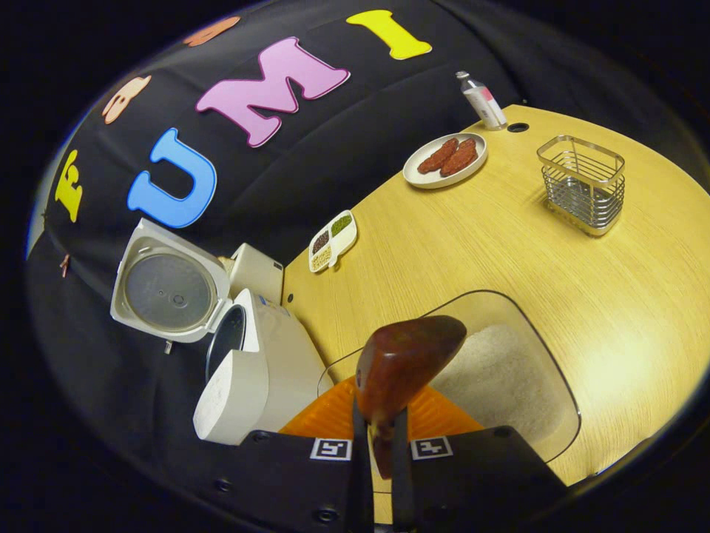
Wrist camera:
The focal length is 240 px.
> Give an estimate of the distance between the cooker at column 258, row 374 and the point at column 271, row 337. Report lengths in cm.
I get 7.3 cm.
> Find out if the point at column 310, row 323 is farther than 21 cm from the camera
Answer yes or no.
yes
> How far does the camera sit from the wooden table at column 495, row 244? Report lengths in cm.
28.1 cm.
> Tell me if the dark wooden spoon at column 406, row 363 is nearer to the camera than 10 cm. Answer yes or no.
yes
